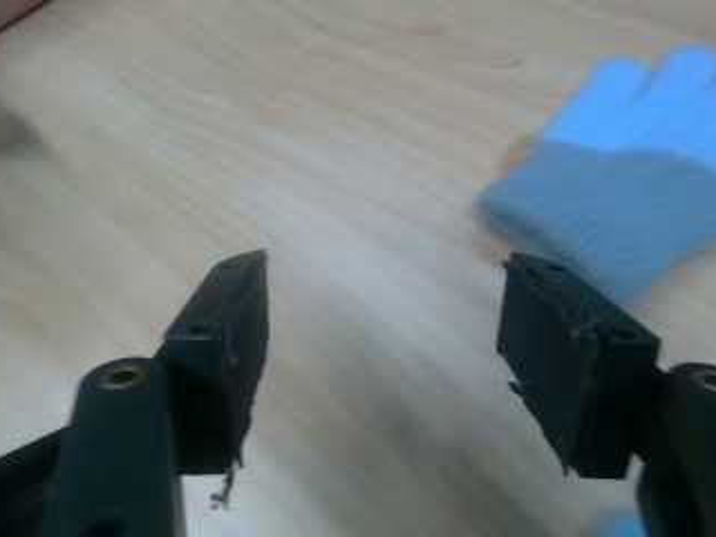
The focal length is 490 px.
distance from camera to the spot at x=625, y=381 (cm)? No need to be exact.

About 7 centimeters from the camera.

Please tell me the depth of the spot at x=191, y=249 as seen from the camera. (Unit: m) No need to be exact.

The spot at x=191, y=249 sits about 0.18 meters away.

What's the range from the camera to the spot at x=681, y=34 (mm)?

I'd estimate 216 millimeters.

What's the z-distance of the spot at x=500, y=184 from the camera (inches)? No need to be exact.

It's about 6 inches away.

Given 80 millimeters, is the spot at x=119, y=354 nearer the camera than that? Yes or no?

No.

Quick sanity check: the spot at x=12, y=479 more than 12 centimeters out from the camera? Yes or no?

No.

